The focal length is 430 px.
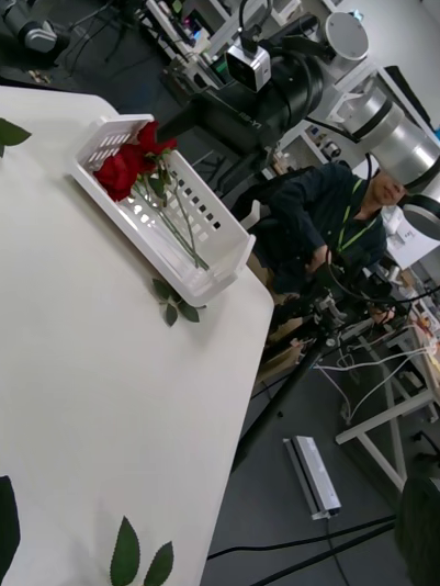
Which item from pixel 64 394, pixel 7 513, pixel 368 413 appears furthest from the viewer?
pixel 368 413

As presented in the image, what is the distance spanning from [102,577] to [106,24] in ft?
15.905

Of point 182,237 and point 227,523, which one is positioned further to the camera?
point 227,523

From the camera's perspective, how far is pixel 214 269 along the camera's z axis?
0.947 m

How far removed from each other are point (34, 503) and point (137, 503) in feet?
0.407

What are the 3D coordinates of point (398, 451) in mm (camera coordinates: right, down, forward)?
(1200, 1065, 2943)

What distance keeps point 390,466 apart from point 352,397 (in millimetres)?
685

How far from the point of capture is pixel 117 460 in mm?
491

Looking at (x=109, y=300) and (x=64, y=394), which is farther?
(x=109, y=300)

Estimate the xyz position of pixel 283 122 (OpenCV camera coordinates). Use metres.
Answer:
(0.075, -0.202, 0.502)

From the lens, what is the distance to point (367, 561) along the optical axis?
227.4 centimetres

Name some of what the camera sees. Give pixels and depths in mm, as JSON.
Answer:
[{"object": "red flowers", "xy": [130, 162], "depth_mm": 795}]

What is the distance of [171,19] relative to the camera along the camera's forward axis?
312.1 cm

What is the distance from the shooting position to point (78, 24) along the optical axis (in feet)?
11.556

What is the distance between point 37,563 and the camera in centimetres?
36.6

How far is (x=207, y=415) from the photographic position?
2.197 ft

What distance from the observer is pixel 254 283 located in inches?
45.77

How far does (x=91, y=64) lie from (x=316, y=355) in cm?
318.1
